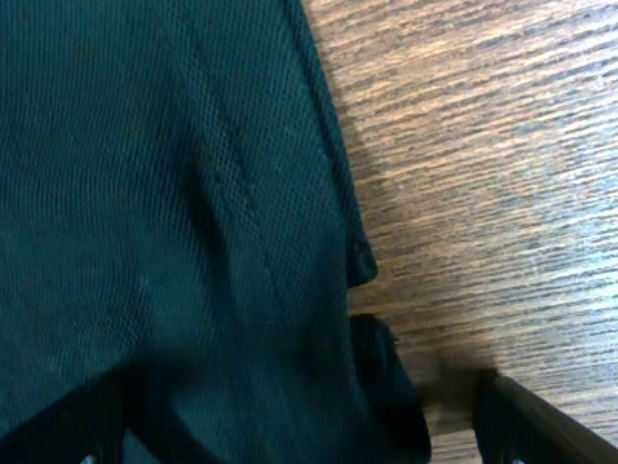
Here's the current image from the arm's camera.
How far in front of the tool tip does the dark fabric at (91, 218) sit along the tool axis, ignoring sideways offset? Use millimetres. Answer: 11 millimetres
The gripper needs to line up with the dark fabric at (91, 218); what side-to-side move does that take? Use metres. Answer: 0.040 metres left
